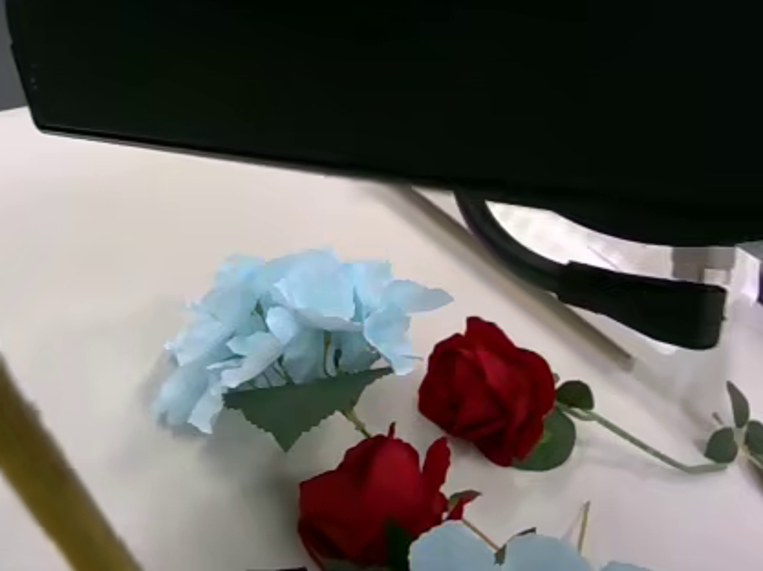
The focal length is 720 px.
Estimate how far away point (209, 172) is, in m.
0.598
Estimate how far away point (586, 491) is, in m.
0.496
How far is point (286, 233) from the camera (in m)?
0.579
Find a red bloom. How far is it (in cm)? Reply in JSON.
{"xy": [370, 500], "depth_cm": 33.3}
